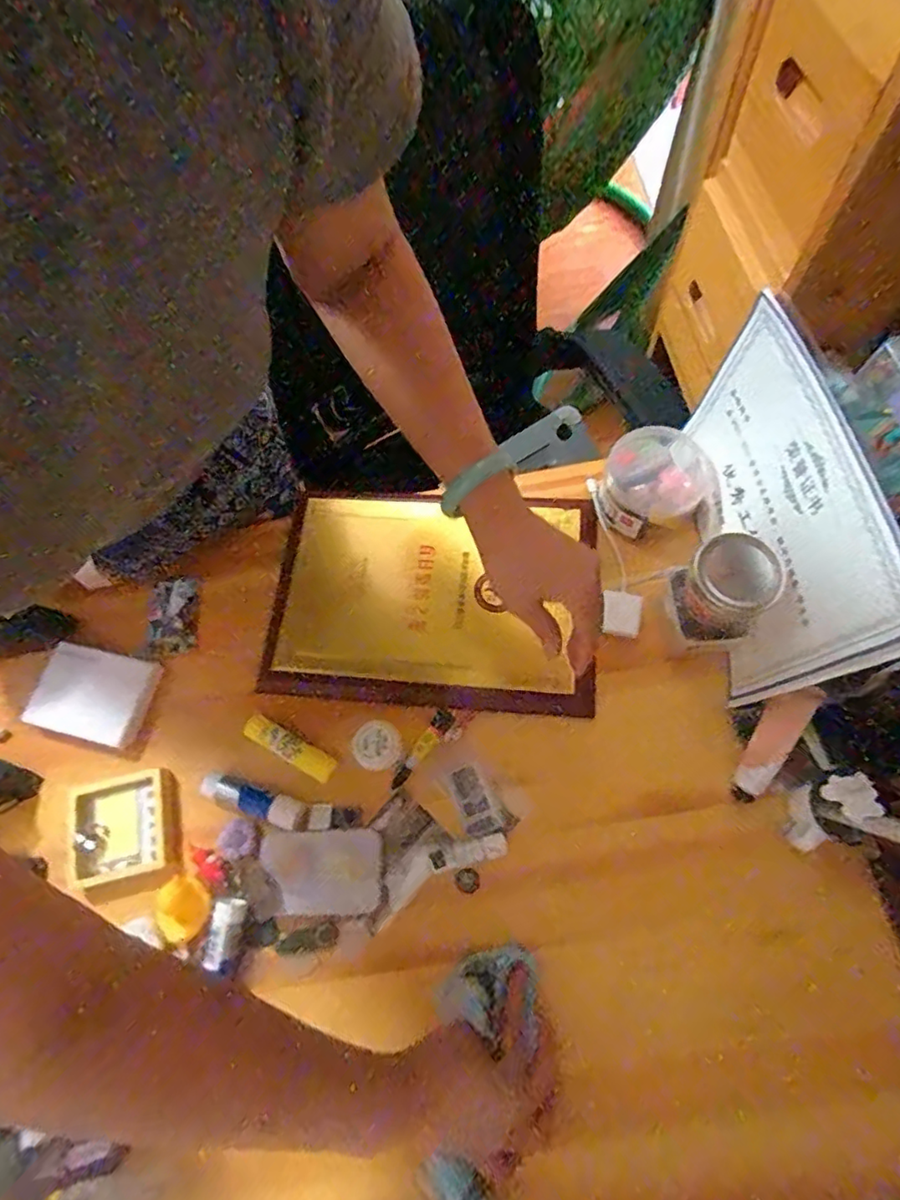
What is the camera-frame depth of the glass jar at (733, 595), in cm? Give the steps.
Edge pixels: (682, 637), (771, 548)
Real size parallel to the image plane: about 10.9 cm
Size in the image = sqrt((771 - 682)^2 + (637 - 548)^2) = 126 px
Focal length: about 580 px
Distance = focal length * real size / size in the image = 580 * 10.9 / 126 = 50.2 cm
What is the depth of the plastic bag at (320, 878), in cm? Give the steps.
Edge pixels: (259, 866), (383, 867)
Real size parallel to the image plane: about 10.9 cm
Size in the image = sqrt((383 - 259)^2 + (867 - 866)^2) = 124 px
Distance = focal length * real size / size in the image = 580 * 10.9 / 124 = 51.0 cm
